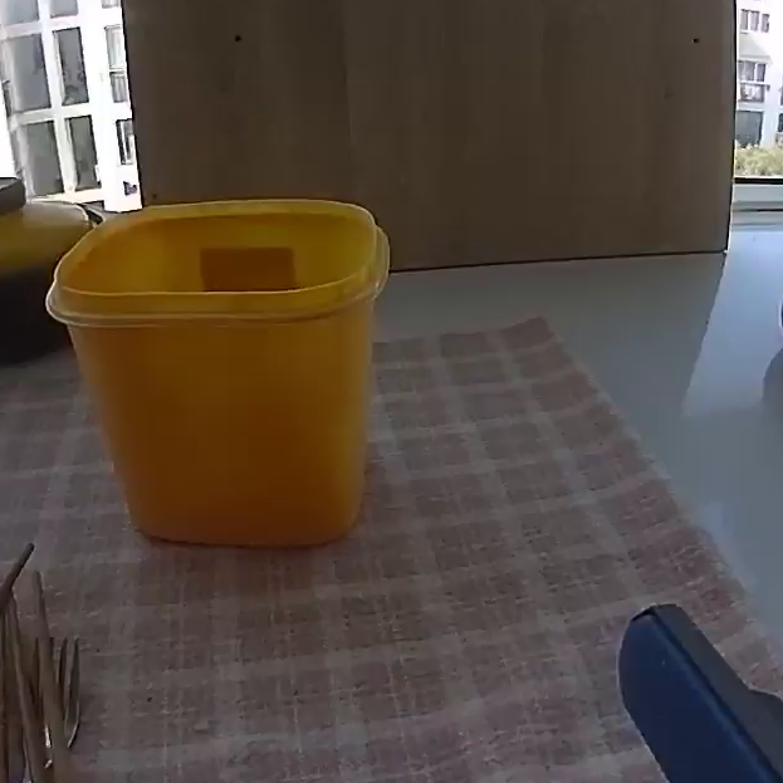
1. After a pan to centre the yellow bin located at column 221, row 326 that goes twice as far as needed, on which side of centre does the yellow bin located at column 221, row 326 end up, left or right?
right
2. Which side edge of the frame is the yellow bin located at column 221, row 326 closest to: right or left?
left
